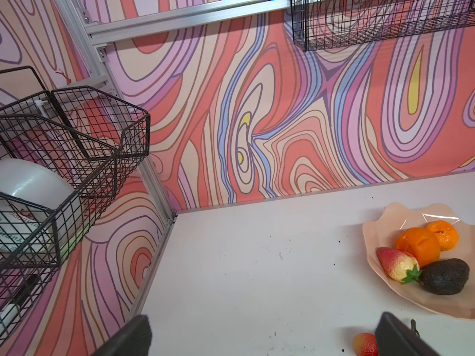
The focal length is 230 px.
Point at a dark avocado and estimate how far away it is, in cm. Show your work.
Location: (444, 276)
Edge pixels: (443, 260), (443, 294)
Span in pixels = 294 - 260 = 34 px
Real span ≈ 5.5 cm
Distance = focal length × real span / span in pixels = 230 × 5.5 / 34 = 37.2 cm
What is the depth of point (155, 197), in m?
0.706
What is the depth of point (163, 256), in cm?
59.4
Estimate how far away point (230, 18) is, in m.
0.477
